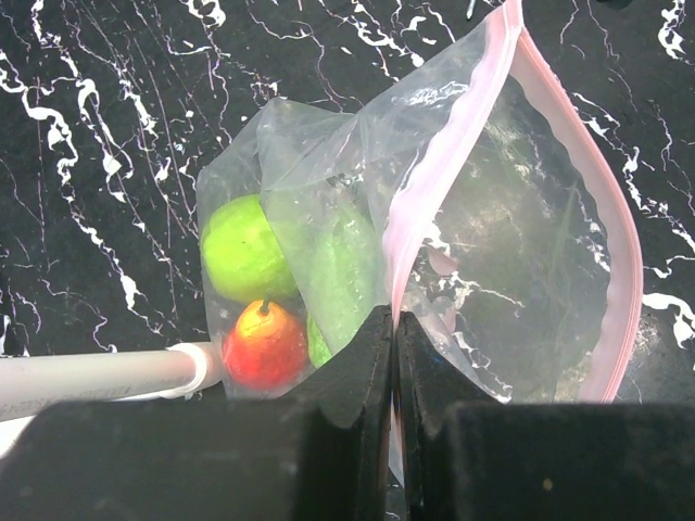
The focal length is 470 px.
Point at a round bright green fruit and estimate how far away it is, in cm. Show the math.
Location: (244, 261)
Endpoints: (221, 207), (260, 298)
Size in the image = sqrt((260 - 221)**2 + (298 - 207)**2) = 99 px
Actual size ~ 6.7 cm
Depth = focal length * actual size / size in the image = 470 * 6.7 / 99 = 31.8 cm
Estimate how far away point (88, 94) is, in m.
0.408
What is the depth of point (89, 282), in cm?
38.5
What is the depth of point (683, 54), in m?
0.363
